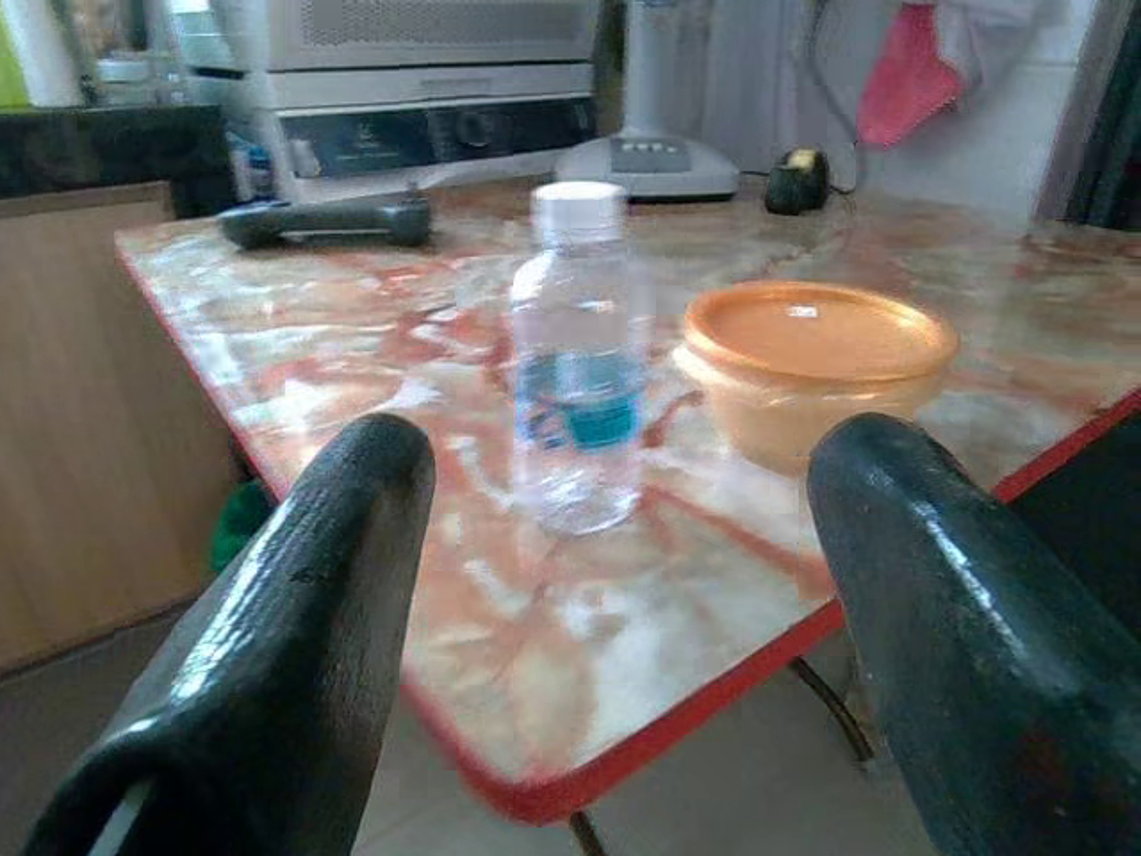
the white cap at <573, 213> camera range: 10.1 in.
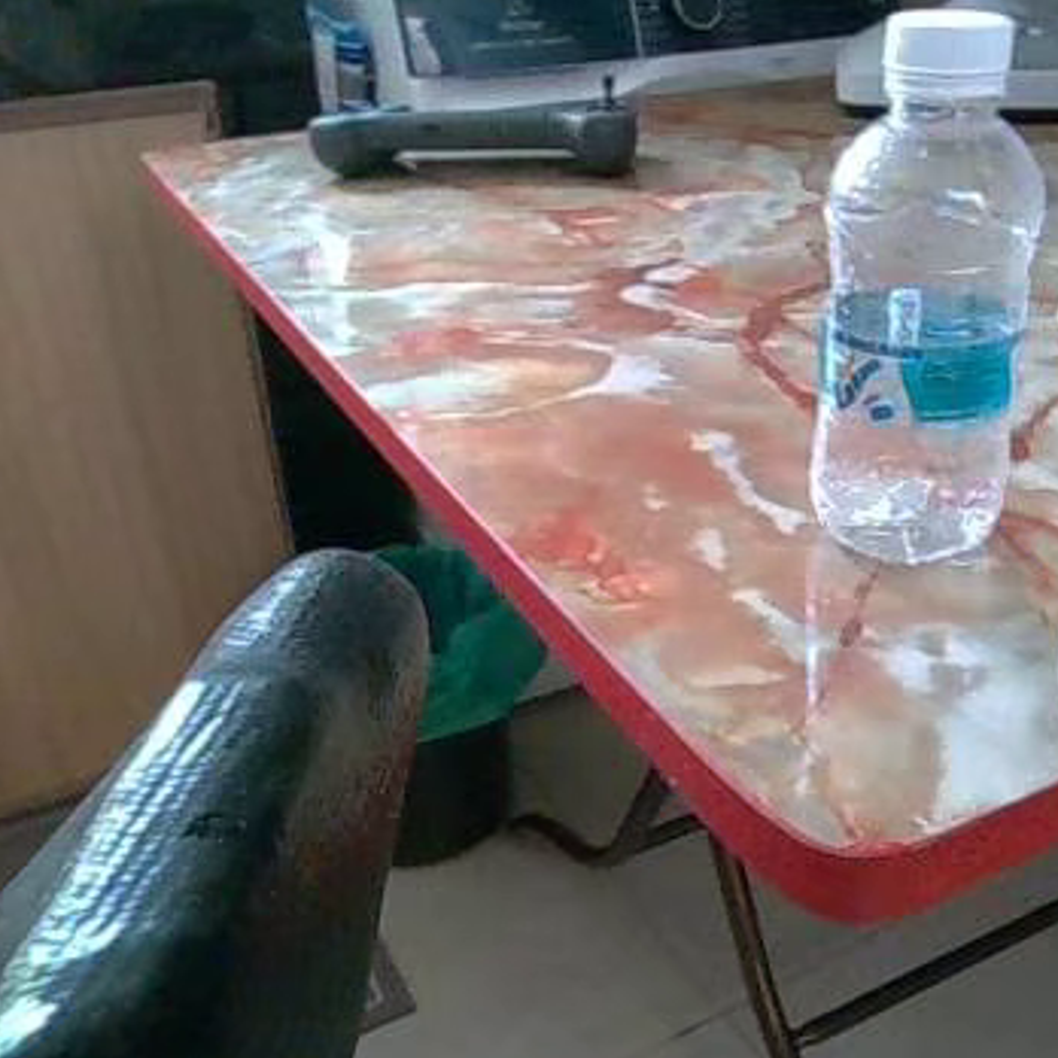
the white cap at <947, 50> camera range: 11.4 in.
